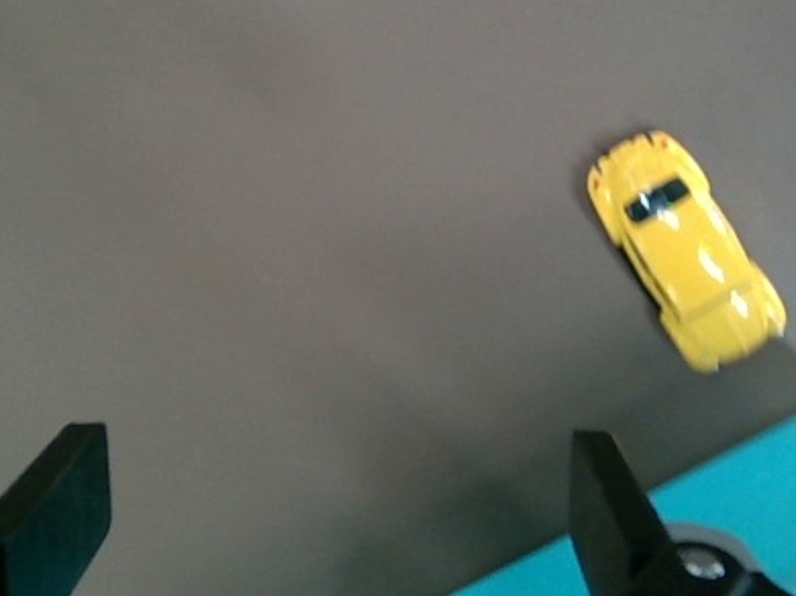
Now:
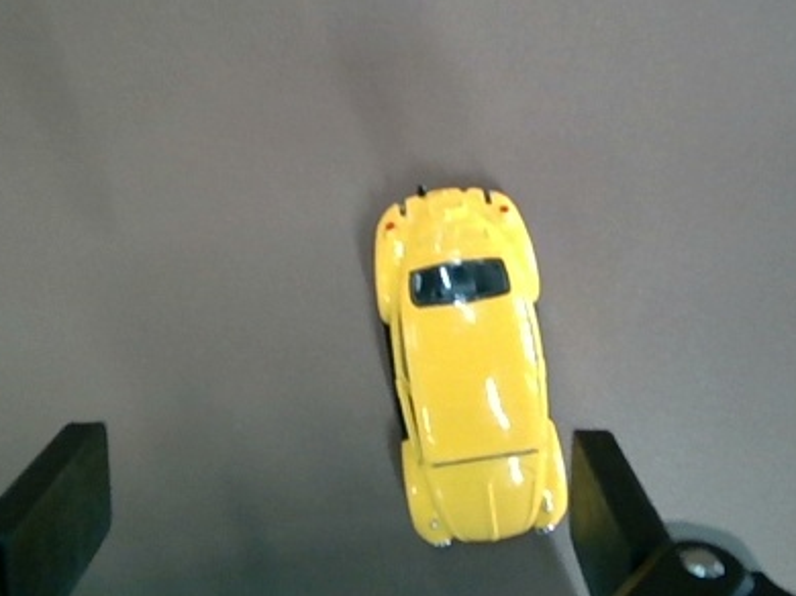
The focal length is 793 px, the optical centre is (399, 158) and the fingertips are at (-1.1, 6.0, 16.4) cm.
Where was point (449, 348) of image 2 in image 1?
[667, 243]
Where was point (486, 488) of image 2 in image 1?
[728, 322]
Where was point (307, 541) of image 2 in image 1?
[621, 405]
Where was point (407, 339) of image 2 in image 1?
[639, 249]
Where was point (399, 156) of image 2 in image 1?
[579, 134]
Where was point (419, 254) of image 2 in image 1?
[623, 194]
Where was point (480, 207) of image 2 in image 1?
[648, 149]
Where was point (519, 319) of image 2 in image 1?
[704, 207]
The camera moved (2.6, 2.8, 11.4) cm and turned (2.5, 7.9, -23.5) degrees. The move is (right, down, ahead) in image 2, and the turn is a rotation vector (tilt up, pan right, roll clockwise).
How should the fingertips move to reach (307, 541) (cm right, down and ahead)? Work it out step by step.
Match in image 1: (621, 405)
Lens distortion: small
Corrected for the turn = (621, 405) rotated by (-2.5, -7.9, 23.5) degrees = (390, 484)
Disparity in x = 390 - 307 = 83 px
Pixels from centre = 390 - 399 = -9 px
Depth = (focal length * move right - pixels from centre * move ahead) / disparity = (793 * 2.6 - (-9) * 11.4) / 83 = (2061.8 - (-102.6)) / 83 = 2164.4 / 83 = 26.1 cm
Right of the camera = (x - centre x) * depth / focal length = (307 - 399) * 26.1 / 793 = -3.0 cm
Down from the camera = (y - centre y) * depth / focal length = (541 - 158) * 26.1 / 793 = 12.6 cm
Offset = (right, down, depth) - fingertips = (-3.0, 12.6, 26.1) - (-1.1, 6.0, 16.4) = (-1.9, 6.6, 9.7) cm
If I closed now, would that point be between the fingertips? no
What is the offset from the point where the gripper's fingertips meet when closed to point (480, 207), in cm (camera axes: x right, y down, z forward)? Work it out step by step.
Match in image 1: (648, 149)
Lens distortion: small
Corrected for the turn = (648, 149) rotated by (-2.5, -7.9, 23.5) degrees = (512, 258)
Disparity in y = 258 - 207 = 51 px
Pixels from centre = 258 - 158 = 100 px
Depth = (focal length * move down - pixels from centre * move ahead) / disparity = (793 * 2.8 - 100 * 11.4) / 51 = (2220.4 - 1140) / 51 = 1080.4 / 51 = 21.2 cm
Right of the camera = (x - centre x) * depth / focal length = (480 - 399) * 21.2 / 793 = 2.2 cm
Down from the camera = (y - centre y) * depth / focal length = (207 - 158) * 21.2 / 793 = 1.3 cm
Offset = (right, down, depth) - fingertips = (2.2, 1.3, 21.2) - (-1.1, 6.0, 16.4) = (3.3, -4.7, 4.8) cm
If I closed now, would that point be between the fingertips? no
